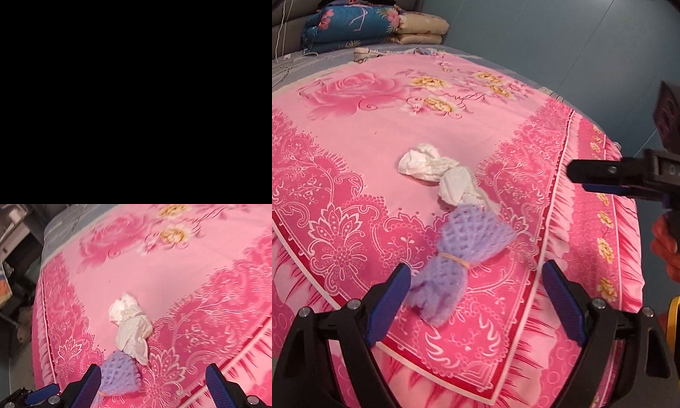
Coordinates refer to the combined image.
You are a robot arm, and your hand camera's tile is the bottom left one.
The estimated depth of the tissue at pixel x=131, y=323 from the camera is 0.267 m.
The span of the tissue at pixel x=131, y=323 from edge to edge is 0.059 m.
